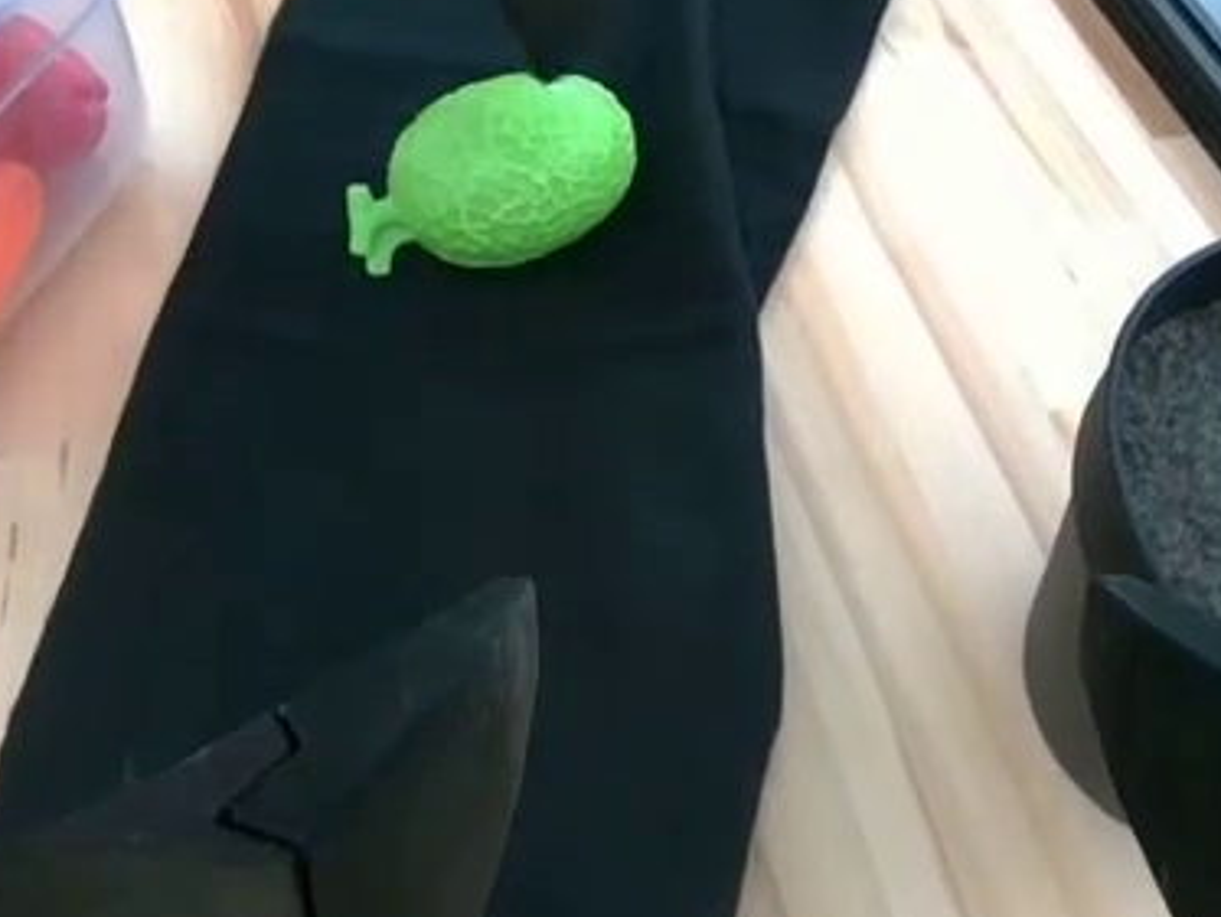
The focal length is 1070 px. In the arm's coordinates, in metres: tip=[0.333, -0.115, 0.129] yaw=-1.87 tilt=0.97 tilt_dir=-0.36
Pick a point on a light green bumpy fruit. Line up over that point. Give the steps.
Light green bumpy fruit: pixel (514, 158)
Going straight down, the gripper lands at: (719, 900)
Error right in the picture ≈ -0.060 m
Error up in the picture ≈ 0.174 m
Picture right, in the arm's axes = (cos(yaw), sin(yaw)) = (cos(-1.87), sin(-1.87)) = (-0.295, -0.956)
Picture up, in the arm's axes = (-sin(yaw), cos(yaw)) = (0.956, -0.295)
Move = error right · picture right + error up · picture up = -0.060 · (-0.295, -0.956) + 0.174 · (0.956, -0.295) = (0.184, 0.006) m
Goal = tip + move = (0.333, -0.115) + (0.184, 0.006) = (0.517, -0.109) m
Distance to move = √(0.184² + 0.006²) = 0.184 m
Lined up already (within 0.02 m)? 0.184 ≥ 0.02, so no
